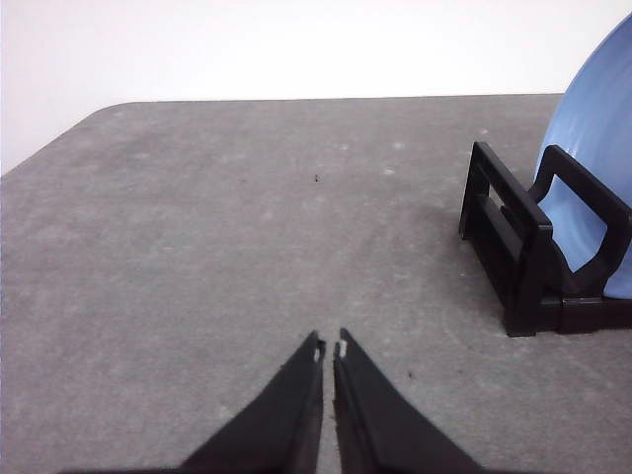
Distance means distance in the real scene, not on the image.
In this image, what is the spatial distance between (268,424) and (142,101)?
74.6 cm

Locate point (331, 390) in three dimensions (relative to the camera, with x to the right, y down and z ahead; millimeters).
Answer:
(1, 37, 108)

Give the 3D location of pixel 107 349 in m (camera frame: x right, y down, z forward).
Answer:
(-0.137, 0.070, 0.278)

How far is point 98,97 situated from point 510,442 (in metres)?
0.746

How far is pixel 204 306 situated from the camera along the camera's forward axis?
0.308 m

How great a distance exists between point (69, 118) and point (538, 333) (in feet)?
2.493

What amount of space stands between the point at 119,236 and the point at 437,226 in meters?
0.273

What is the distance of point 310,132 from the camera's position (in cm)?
58.3

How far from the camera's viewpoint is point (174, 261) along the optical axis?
1.160ft

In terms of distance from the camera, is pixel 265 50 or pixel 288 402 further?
pixel 265 50

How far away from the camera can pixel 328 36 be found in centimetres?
65.9

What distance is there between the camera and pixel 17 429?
23.3cm

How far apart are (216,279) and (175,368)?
0.083m

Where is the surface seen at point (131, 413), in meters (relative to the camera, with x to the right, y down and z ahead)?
(-0.104, 0.094, 0.239)

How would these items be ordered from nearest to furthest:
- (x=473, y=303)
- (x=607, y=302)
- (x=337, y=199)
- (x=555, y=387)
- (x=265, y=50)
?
(x=555, y=387) < (x=607, y=302) < (x=473, y=303) < (x=337, y=199) < (x=265, y=50)

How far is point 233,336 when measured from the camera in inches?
11.17

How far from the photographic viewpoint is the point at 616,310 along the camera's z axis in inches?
10.59

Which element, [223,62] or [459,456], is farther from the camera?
[223,62]

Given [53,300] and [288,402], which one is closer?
[288,402]

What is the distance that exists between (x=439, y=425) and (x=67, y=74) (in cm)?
74.4

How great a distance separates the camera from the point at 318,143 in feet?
1.809

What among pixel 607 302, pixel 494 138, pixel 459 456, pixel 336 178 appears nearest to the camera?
pixel 459 456

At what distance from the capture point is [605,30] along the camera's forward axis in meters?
0.636
